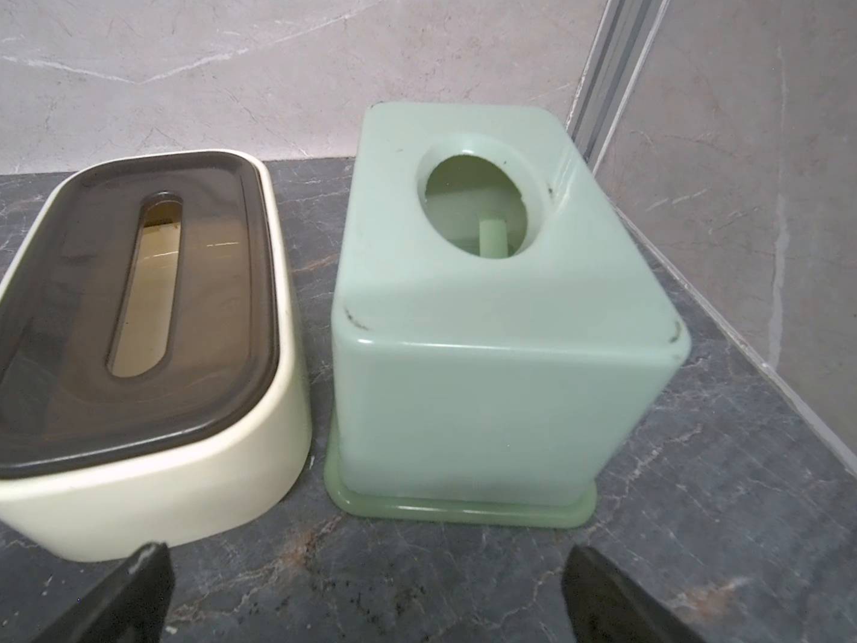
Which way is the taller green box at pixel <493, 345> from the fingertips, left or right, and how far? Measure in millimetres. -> Right by 33 mm
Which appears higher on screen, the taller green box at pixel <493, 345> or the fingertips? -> The taller green box at pixel <493, 345>
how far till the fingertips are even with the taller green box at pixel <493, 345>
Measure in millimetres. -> About 39 mm
